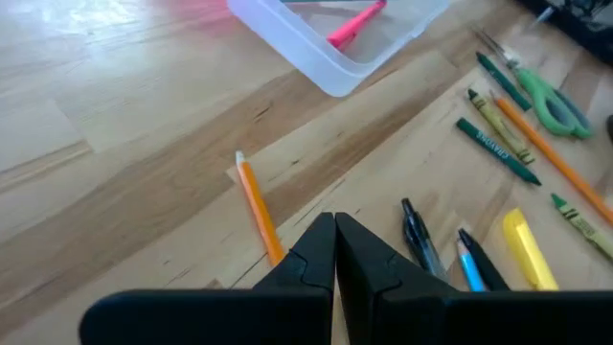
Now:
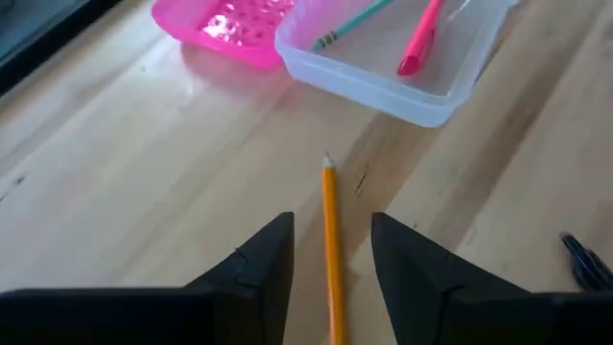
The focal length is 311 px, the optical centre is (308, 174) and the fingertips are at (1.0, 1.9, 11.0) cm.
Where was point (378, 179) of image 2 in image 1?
[277, 117]
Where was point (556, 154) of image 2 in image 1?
[413, 149]
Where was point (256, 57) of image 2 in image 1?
out of view
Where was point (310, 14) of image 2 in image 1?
out of view
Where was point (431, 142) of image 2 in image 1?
[330, 107]
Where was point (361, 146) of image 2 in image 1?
[272, 86]
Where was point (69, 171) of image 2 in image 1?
out of view
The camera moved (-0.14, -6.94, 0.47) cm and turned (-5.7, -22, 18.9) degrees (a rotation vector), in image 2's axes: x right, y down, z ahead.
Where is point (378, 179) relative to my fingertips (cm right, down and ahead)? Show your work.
Match in image 1: (277, 117)
Lens distortion: small
Corrected for the turn = (277, 117) rotated by (5.7, 22, -18.9) degrees = (374, 76)
Shift in y = 76 - 179 = -103 px
Pixels from centre = 76 - 174 = -98 px
Depth = (focal length * move down - pixels from centre * move ahead) / shift = (311 * (-6.94) - (-98) * 0.47) / (-103) = (-2158.34 - (-46.06)) / (-103) = -2112.28 / (-103) = 20.5 cm
Right of the camera = (x - centre x) * depth / focal length = (378 - 308) * 20.5 / 311 = 4.6 cm
Down from the camera = (y - centre y) * depth / focal length = (179 - 174) * 20.5 / 311 = 0.3 cm
Offset = (right, down, depth) - fingertips = (4.6, 0.3, 20.5) - (1.0, 1.9, 11.0) = (3.6, -1.6, 9.5) cm
Between the fingers? no
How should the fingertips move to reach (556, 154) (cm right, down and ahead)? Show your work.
Match in image 1: (413, 149)
Lens distortion: small
Corrected for the turn = (413, 149) rotated by (5.7, 22, -18.9) degrees = (552, 43)
Shift in y = 43 - 154 = -111 px
Pixels from centre = 43 - 174 = -131 px
Depth = (focal length * move down - pixels from centre * move ahead) / shift = (311 * (-6.94) - (-131) * 0.47) / (-111) = (-2158.34 - (-61.57)) / (-111) = -2096.77 / (-111) = 18.9 cm
Right of the camera = (x - centre x) * depth / focal length = (556 - 308) * 18.9 / 311 = 15.1 cm
Down from the camera = (y - centre y) * depth / focal length = (154 - 174) * 18.9 / 311 = -1.2 cm
Offset = (right, down, depth) - fingertips = (15.1, -1.2, 18.9) - (1.0, 1.9, 11.0) = (14.1, -3.1, 7.9) cm
Between the fingers? no
